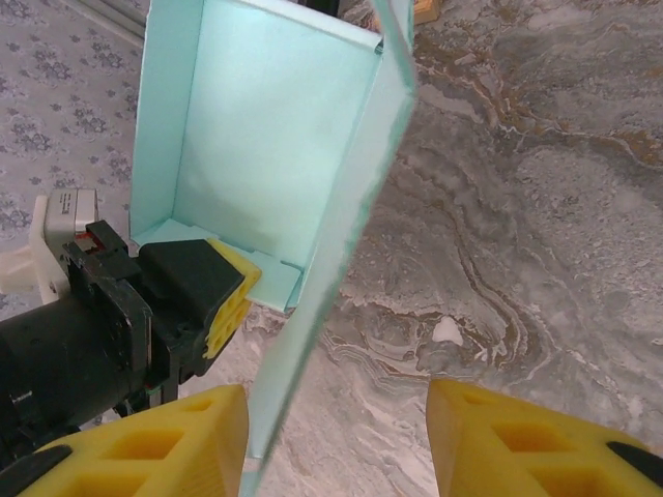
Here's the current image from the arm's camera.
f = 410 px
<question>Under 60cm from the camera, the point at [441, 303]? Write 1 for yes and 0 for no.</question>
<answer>1</answer>
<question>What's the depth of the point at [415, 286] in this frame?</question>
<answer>Roughly 29.3cm.</answer>
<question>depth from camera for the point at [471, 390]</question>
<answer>Roughly 8.4cm.</answer>
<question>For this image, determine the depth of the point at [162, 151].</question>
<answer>Roughly 23.4cm.</answer>
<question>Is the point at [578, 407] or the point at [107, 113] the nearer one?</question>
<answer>The point at [578, 407].</answer>
